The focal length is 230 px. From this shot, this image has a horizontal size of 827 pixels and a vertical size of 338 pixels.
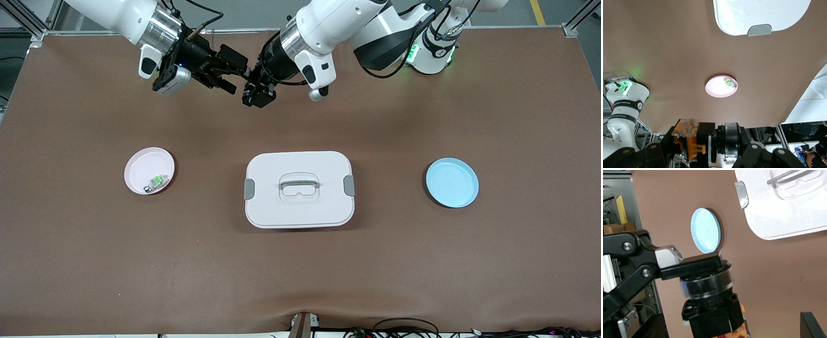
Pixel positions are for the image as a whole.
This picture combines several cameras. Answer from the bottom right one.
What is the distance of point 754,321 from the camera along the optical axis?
0.84 m

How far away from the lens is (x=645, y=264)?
13.5 cm

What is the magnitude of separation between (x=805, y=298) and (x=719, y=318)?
0.58 meters

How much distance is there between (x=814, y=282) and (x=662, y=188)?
34.35 inches

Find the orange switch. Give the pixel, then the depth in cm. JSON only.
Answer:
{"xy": [715, 318], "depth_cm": 13.1}

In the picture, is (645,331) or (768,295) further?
(768,295)

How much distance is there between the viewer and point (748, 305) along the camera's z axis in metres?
0.85

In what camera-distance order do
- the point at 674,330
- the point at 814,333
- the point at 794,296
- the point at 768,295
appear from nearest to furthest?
the point at 814,333, the point at 794,296, the point at 768,295, the point at 674,330

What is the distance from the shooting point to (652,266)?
5.33 inches

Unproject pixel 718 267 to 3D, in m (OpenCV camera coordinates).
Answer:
(0.002, 0.007, 0.133)

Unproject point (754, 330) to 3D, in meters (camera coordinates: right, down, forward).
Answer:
(0.145, 0.279, 0.854)

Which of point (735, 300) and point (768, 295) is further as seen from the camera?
point (768, 295)

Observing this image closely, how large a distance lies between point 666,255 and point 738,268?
0.72 metres

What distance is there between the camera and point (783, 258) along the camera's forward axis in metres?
0.67

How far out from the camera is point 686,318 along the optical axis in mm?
136

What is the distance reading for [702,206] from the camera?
93.7 cm

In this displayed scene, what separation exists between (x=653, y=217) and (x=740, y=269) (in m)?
0.70

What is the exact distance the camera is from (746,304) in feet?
2.80
